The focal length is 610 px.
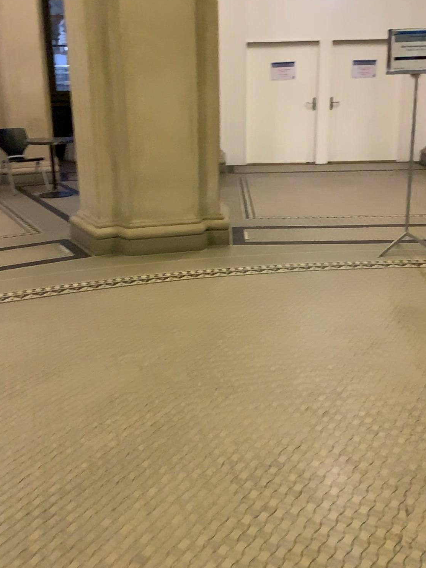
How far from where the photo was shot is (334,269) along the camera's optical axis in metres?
4.56

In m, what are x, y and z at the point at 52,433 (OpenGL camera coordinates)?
(-0.66, -0.61, -2.53)

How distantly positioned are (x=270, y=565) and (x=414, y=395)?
4.00 ft

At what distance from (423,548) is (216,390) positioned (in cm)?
119

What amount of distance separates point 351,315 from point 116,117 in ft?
8.18

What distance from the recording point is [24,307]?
13.0 ft

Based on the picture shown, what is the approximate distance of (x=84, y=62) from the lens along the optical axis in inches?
188

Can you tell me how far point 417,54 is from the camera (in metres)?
4.69

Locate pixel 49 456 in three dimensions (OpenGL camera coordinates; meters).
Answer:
(-0.63, -0.66, -2.38)

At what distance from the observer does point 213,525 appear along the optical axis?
2016mm

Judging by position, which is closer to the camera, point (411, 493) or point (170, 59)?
point (411, 493)

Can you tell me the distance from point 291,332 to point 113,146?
234 cm

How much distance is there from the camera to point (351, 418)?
2604 mm

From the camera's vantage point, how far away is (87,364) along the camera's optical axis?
3147 mm

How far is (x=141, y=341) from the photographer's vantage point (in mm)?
3418

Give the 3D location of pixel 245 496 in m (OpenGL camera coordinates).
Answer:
(0.11, -0.73, -2.15)

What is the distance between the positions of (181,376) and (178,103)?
270 cm

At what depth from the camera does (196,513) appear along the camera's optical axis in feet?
6.79

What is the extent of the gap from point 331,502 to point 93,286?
262cm
